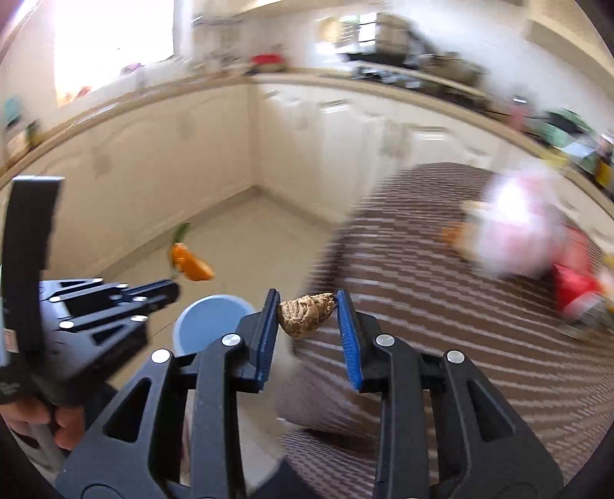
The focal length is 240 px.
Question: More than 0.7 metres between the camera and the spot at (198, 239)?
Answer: Yes.

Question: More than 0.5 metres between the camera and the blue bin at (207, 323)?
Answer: Yes.

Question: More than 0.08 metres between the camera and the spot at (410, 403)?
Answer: No.

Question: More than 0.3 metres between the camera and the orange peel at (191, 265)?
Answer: No.

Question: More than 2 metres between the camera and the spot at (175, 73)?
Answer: No.

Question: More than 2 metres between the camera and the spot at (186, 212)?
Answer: No.

